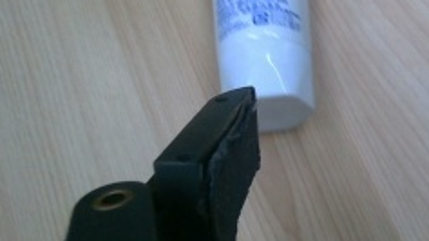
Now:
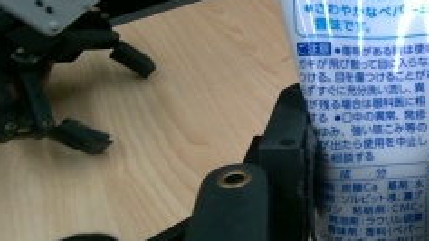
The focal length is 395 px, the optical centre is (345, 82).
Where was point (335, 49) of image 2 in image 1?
moved
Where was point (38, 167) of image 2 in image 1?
out of view
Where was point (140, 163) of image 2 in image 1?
out of view
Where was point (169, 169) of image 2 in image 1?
out of view
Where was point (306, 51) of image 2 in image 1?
moved
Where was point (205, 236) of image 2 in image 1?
on the gripper
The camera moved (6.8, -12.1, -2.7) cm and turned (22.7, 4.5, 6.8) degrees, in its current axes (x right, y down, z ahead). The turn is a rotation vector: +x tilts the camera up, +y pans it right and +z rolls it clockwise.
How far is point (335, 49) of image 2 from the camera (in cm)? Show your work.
Same point in image 1: it moved, so can't triangulate
Depth ~ 7.9 cm
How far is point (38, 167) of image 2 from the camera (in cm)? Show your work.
Same point in image 1: out of view, so can't triangulate
Depth ~ 31.9 cm
